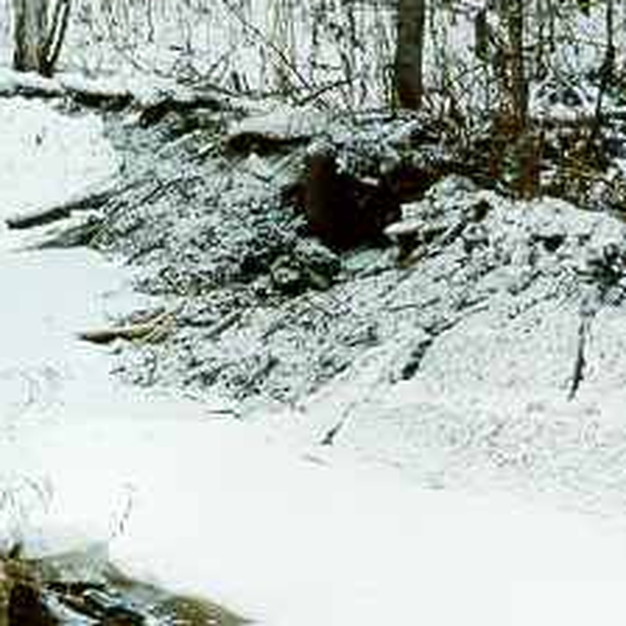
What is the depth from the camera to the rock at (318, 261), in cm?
715.6
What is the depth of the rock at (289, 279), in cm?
707.2
